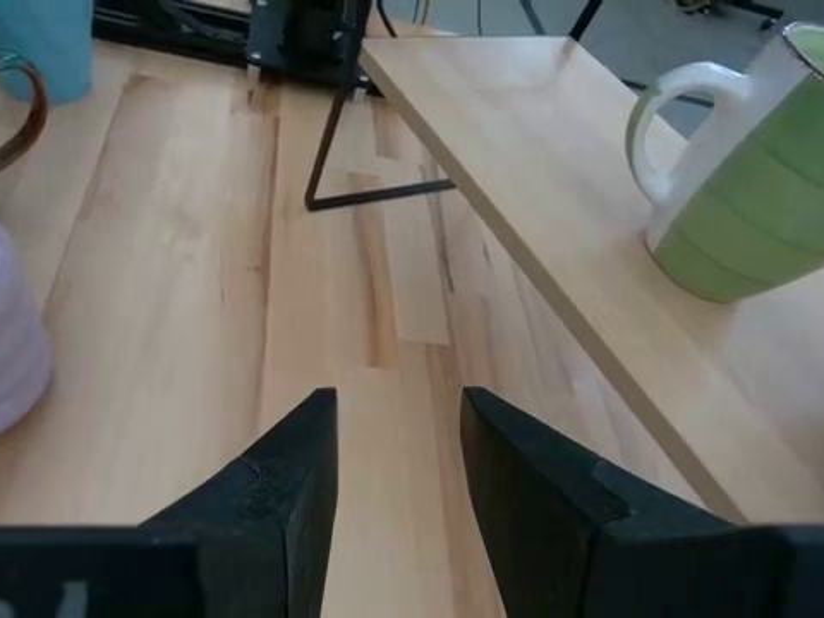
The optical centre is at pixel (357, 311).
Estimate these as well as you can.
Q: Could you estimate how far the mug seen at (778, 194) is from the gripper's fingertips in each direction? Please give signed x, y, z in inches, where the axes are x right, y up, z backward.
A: (6.4, 2.6, -4.5)
